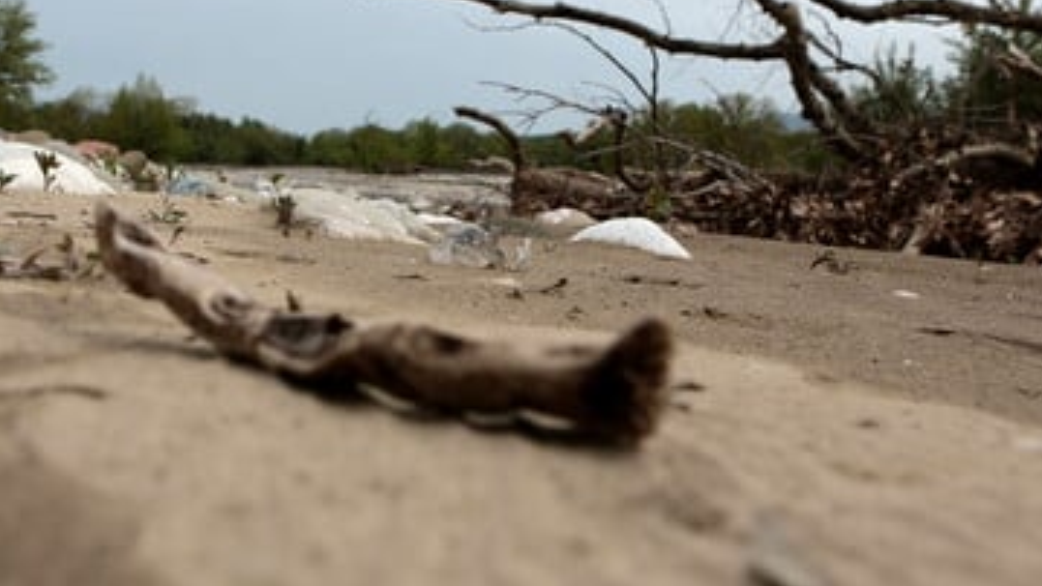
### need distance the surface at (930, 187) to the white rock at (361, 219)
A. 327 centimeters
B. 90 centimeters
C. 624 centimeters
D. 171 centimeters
B

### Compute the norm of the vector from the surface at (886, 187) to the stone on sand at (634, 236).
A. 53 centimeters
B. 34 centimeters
A

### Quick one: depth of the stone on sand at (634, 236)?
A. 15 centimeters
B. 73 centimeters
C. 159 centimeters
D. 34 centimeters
C

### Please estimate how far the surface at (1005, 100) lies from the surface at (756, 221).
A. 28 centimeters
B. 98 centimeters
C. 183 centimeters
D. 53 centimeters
D

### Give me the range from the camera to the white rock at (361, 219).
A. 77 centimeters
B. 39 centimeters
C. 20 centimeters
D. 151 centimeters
D

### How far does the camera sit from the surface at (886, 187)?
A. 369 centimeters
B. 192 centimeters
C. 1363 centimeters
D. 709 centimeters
B

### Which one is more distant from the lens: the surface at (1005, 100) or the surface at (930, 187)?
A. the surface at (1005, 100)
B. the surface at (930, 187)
A

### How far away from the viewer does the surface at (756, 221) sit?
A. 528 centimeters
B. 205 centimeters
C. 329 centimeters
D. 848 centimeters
B

